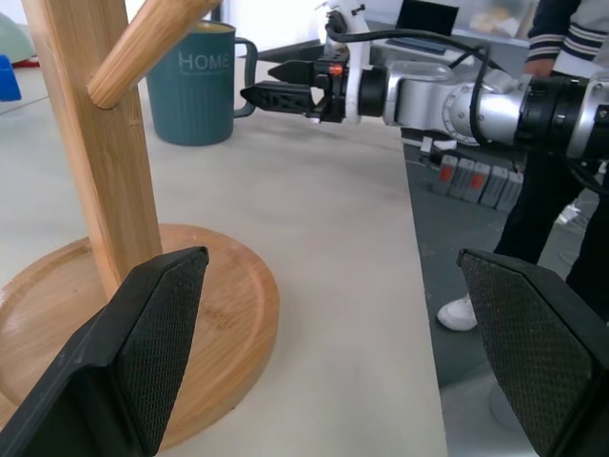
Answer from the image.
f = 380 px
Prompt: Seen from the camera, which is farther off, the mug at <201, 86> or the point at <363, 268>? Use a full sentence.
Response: Between the point at <363, 268> and the mug at <201, 86>, the one that lies farther from the camera is the mug at <201, 86>.

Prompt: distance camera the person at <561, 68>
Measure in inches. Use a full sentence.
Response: The person at <561, 68> sits 31.0 inches from the camera.

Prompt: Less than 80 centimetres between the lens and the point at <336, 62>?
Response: yes

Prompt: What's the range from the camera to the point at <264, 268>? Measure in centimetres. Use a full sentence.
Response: Seen from the camera, the point at <264, 268> lies at a depth of 20.5 centimetres.

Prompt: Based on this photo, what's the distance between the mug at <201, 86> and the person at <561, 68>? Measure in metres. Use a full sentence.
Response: A string stretched from the mug at <201, 86> to the person at <561, 68> would measure 0.809 metres.

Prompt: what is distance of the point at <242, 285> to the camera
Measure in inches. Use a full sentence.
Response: The distance from the camera to the point at <242, 285> is 7.7 inches.

